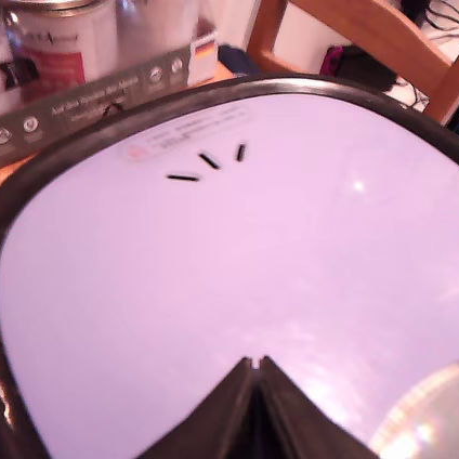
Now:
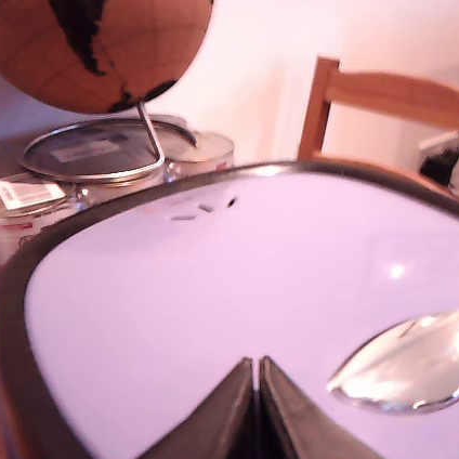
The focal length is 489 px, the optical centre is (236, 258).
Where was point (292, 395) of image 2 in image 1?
on the gripper
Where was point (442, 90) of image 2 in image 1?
out of view
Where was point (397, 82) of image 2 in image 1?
out of view
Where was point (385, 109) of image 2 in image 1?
out of view
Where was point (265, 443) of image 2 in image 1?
on the gripper
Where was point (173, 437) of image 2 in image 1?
on the gripper
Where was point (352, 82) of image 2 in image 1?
out of view
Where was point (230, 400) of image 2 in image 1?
on the gripper
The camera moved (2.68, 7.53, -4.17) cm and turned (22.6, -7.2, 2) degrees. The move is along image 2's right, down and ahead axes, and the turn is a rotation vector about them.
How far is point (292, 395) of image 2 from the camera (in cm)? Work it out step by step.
Match in image 1: it moves with the camera, so can't triangulate
Depth by eye ~ 10.6 cm
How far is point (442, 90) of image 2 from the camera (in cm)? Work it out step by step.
Match in image 1: out of view, so can't triangulate
Depth by eye ~ 64.9 cm
